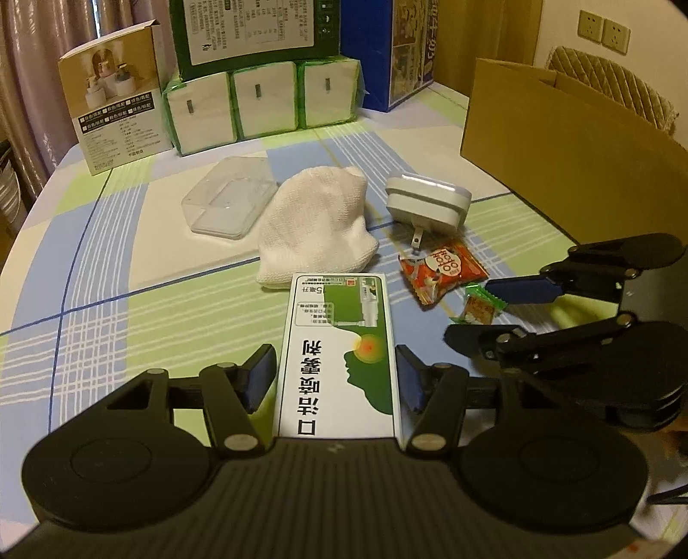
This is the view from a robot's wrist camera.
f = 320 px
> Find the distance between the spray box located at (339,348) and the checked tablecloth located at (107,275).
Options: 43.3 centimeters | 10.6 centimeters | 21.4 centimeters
21.4 centimeters
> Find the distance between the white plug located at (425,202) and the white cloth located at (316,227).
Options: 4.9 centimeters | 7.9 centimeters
7.9 centimeters
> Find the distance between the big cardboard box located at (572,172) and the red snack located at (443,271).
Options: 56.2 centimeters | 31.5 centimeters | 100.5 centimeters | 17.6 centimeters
17.6 centimeters
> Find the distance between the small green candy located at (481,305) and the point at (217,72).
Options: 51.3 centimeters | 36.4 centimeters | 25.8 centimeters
36.4 centimeters
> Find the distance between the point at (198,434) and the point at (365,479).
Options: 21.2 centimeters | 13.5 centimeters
13.5 centimeters
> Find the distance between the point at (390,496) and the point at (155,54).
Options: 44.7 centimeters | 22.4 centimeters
44.7 centimeters
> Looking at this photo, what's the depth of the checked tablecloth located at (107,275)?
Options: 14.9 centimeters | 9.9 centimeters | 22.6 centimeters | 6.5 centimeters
22.6 centimeters
